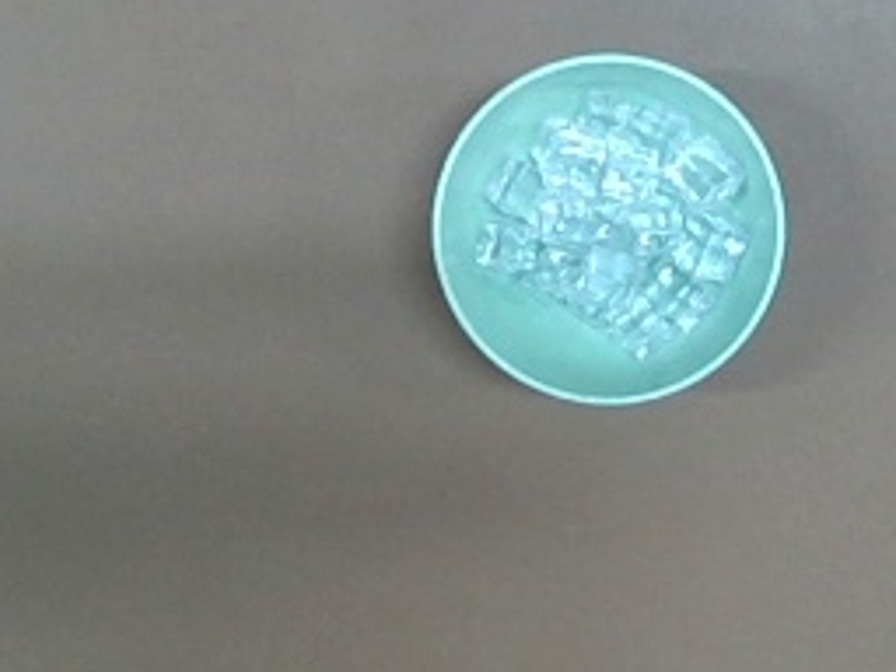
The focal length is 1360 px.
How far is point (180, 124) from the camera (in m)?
0.565
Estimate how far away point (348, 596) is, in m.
0.599
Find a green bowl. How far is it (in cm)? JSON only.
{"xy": [561, 355], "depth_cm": 55.0}
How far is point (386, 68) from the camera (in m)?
0.561
